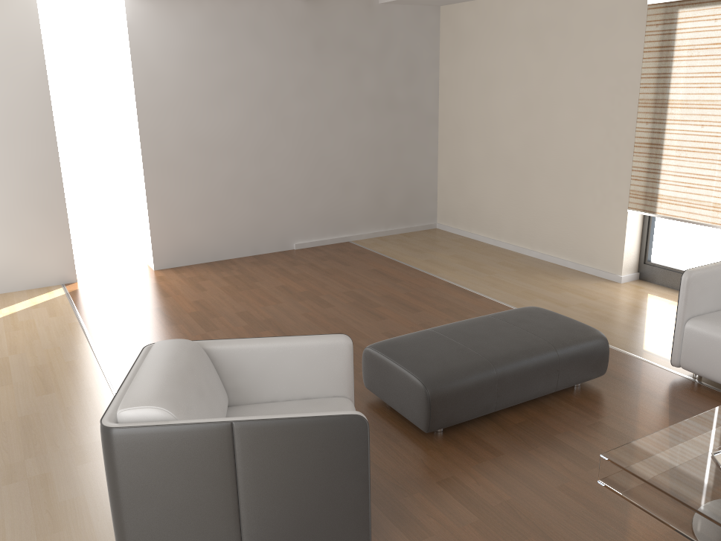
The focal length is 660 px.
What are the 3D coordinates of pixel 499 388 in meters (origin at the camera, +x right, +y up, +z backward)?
(0.72, -0.61, -3.41)

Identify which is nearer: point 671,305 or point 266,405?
point 266,405

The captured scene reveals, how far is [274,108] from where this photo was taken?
6.66 meters

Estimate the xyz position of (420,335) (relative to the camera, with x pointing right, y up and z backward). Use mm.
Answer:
(339, -369, -3764)

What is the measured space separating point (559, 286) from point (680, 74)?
1894 mm

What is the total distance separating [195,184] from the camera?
6.43 meters

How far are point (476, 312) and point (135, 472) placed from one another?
3.35 m

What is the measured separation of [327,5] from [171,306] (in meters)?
3.46

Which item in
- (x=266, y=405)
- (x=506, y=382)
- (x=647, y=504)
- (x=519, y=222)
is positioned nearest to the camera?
(x=647, y=504)

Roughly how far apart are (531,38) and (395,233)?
8.50 feet

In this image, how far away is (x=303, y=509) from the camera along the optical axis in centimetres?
232

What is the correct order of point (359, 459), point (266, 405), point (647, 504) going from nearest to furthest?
point (359, 459) → point (647, 504) → point (266, 405)

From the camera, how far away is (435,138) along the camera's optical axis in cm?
772

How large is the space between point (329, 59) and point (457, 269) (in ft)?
8.41

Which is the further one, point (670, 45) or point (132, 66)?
point (132, 66)

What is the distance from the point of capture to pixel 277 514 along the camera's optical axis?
7.58 ft

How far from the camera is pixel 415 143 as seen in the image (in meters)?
7.61

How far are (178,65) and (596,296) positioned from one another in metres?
4.24

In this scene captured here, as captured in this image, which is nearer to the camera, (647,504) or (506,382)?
(647,504)

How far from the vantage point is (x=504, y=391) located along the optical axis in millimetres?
3433

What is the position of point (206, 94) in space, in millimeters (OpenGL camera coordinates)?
(-1469, 1674, -6289)

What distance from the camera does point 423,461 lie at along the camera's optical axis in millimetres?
3141

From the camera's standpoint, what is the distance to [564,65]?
19.6 feet
